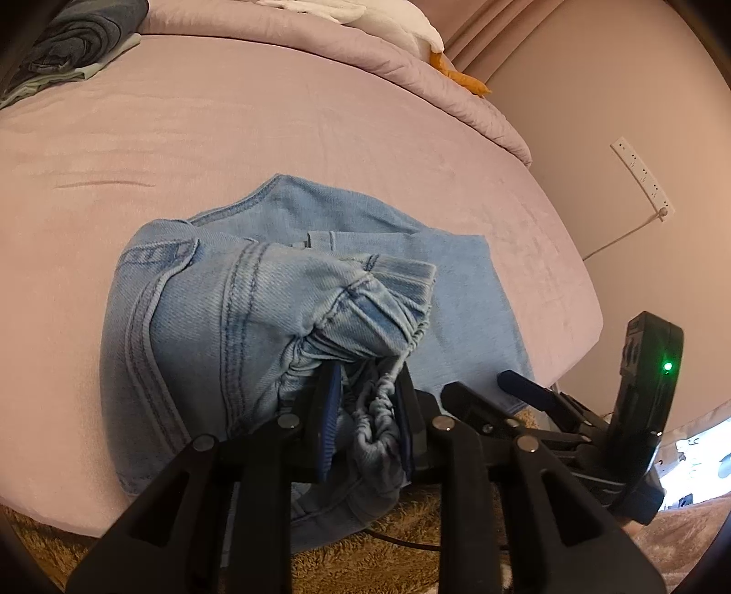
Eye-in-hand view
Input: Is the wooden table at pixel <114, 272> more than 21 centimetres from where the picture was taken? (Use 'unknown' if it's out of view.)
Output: unknown
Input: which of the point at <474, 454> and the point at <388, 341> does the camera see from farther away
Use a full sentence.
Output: Of the point at <474, 454> and the point at <388, 341>, the more remote from the camera is the point at <388, 341>.
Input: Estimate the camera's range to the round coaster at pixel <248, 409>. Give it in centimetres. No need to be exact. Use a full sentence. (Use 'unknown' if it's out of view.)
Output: unknown
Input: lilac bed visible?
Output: yes
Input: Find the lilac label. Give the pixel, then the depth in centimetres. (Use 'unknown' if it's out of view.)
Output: unknown
